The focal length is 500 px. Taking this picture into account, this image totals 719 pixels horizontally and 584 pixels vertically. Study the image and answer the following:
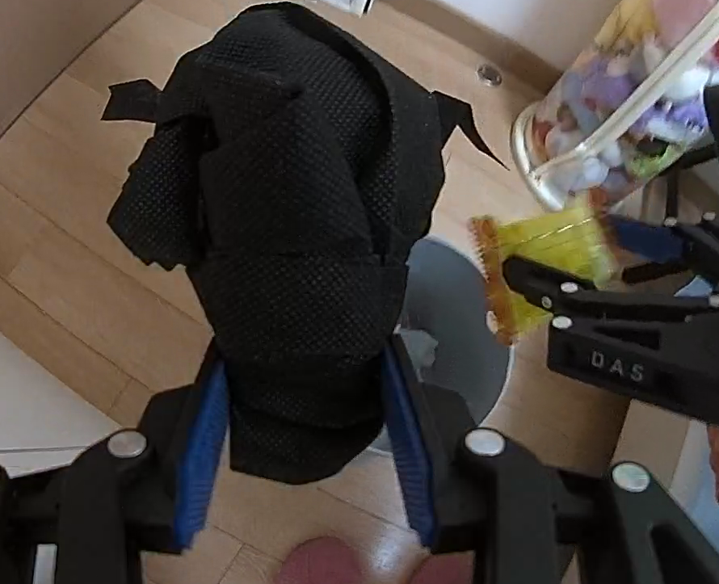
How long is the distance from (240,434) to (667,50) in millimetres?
712

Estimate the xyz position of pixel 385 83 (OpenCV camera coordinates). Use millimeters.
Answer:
(6, -43, 97)

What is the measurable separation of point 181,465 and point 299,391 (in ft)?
0.122

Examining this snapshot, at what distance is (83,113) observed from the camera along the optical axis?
0.720 m

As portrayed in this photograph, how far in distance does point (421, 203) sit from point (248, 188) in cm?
4.2

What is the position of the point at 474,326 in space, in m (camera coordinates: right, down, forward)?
(0.130, 0.041, 0.551)

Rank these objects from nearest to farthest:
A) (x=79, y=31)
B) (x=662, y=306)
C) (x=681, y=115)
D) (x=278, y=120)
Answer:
1. (x=278, y=120)
2. (x=662, y=306)
3. (x=681, y=115)
4. (x=79, y=31)

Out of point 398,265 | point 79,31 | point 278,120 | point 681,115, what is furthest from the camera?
point 79,31

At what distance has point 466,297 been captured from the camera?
541mm

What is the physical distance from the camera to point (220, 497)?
2.039 ft

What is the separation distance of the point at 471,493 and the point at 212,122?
0.276 ft

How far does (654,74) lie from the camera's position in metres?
0.564

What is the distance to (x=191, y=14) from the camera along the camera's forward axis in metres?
0.831

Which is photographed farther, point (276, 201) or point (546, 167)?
point (546, 167)

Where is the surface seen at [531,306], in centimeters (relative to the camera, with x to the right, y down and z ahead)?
(8.2, 0.8, 22.8)

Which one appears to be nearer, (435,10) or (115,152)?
(115,152)

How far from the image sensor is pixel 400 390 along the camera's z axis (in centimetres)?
10.0

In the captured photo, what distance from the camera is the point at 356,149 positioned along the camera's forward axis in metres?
0.100

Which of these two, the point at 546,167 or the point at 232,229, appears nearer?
the point at 232,229

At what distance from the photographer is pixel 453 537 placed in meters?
0.070

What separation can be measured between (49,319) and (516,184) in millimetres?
830

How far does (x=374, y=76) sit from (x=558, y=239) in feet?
0.542

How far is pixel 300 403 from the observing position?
108 millimetres
